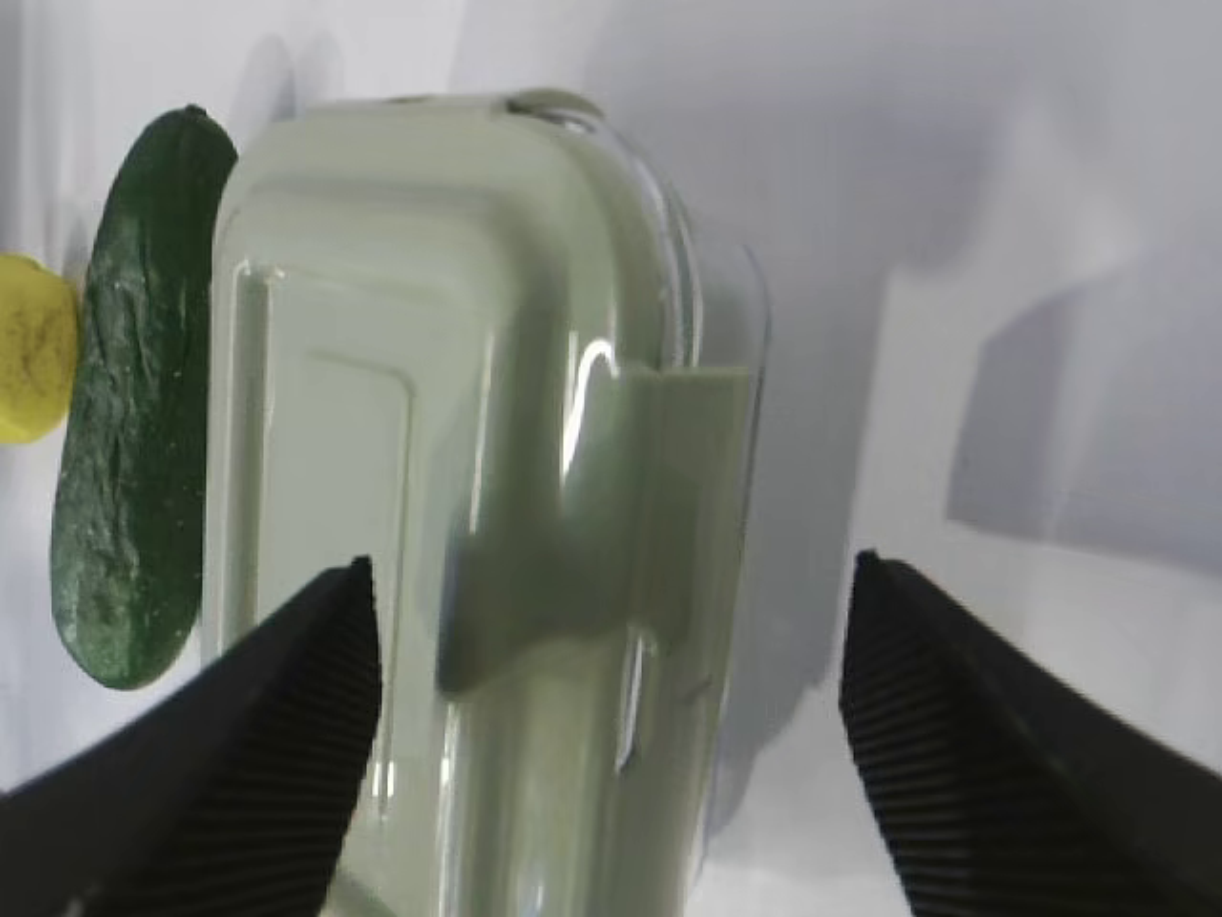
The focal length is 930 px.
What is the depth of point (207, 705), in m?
0.084
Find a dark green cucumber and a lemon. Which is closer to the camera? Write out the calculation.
Dark green cucumber: pixel (128, 497), depth ≈ 26.3 cm
Lemon: pixel (35, 297), depth ≈ 34.2 cm
Compare the depths: 26.3 < 34.2
Closer: dark green cucumber
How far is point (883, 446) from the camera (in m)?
0.148
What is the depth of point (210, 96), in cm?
28.5
